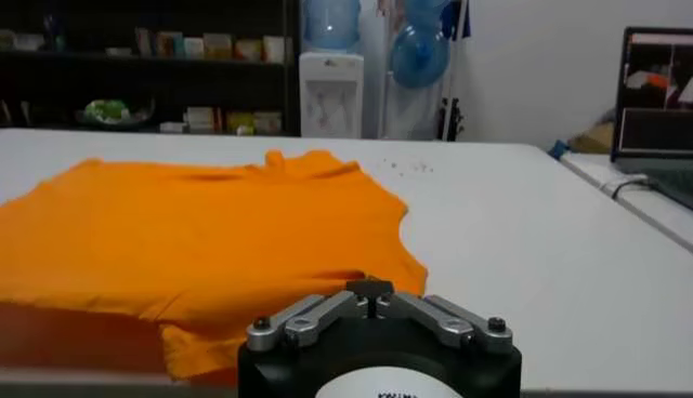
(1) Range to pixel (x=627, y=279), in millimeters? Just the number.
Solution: 381
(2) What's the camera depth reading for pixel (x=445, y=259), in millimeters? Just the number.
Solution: 407
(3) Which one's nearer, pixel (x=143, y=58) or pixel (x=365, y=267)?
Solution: pixel (x=365, y=267)
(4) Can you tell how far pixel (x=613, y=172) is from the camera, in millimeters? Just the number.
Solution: 650
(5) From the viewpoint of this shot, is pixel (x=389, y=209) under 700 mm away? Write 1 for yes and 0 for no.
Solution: 1
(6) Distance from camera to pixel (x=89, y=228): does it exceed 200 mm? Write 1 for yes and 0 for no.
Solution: 1
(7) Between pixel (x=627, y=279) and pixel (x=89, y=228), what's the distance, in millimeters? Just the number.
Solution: 620
